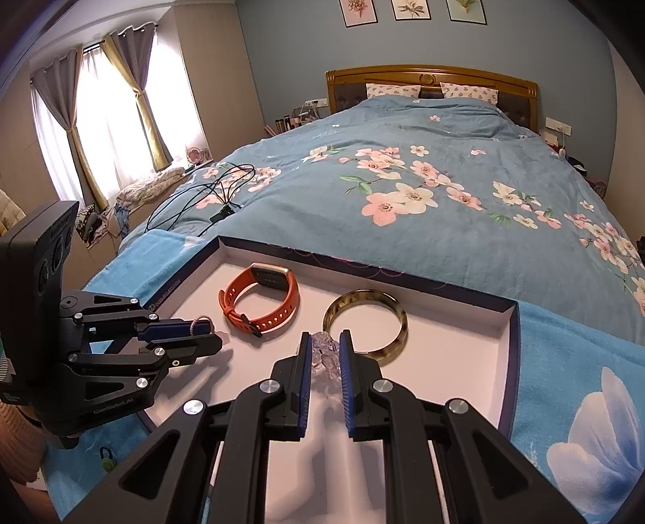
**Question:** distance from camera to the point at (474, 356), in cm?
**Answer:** 14.6 cm

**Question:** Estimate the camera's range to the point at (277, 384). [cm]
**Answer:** 7.9 cm

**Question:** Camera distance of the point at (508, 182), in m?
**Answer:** 0.536 m

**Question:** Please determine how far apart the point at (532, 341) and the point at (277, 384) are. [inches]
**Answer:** 7.2 in

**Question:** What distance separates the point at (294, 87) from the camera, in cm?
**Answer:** 196.0 cm

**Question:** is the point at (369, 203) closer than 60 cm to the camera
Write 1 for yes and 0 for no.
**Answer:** 1

